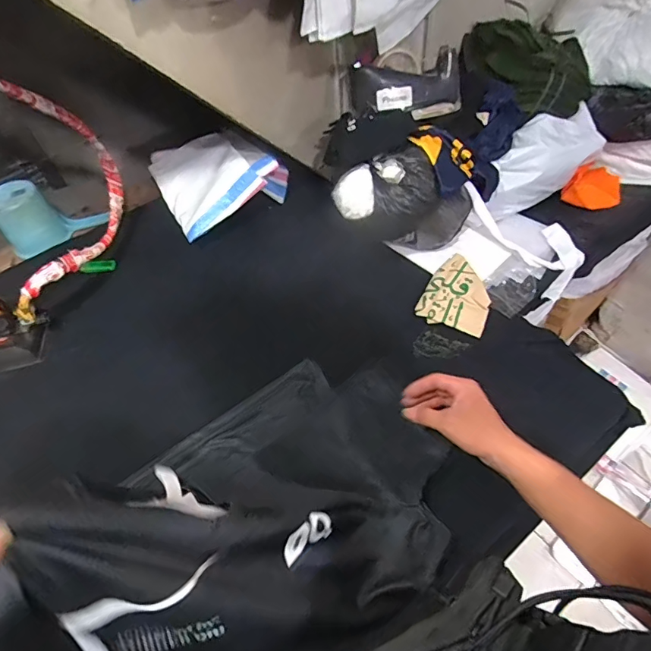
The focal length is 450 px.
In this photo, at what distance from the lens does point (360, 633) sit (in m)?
0.51

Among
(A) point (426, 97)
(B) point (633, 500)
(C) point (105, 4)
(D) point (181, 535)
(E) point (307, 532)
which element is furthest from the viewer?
(B) point (633, 500)

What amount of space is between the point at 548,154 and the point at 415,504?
0.74 metres

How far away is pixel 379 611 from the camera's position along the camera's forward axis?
0.53m

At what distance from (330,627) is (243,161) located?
2.711ft

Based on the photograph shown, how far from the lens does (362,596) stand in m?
0.53

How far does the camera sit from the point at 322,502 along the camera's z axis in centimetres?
62.6

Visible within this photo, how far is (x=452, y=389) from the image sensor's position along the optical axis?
0.56 meters

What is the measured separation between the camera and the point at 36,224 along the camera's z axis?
1052 millimetres

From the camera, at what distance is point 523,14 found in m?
0.98

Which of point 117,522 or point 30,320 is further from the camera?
point 30,320

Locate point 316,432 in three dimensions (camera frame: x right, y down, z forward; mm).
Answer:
(-15, 165, 699)

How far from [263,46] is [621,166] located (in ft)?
2.83

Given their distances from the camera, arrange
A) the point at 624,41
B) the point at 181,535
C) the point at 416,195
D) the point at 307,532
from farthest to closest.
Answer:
the point at 624,41
the point at 416,195
the point at 307,532
the point at 181,535

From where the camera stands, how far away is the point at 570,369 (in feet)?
2.48

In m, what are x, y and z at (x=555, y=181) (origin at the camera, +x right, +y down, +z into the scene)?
(0.492, -0.308, 0.971)

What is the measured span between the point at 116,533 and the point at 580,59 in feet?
3.82

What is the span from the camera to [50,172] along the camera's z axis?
1383 millimetres

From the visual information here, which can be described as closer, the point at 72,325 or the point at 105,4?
the point at 105,4

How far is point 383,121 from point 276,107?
0.20 m

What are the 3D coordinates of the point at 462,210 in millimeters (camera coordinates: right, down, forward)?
(258, -217, 855)

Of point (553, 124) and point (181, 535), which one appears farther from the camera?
point (553, 124)

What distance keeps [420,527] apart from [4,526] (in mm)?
468
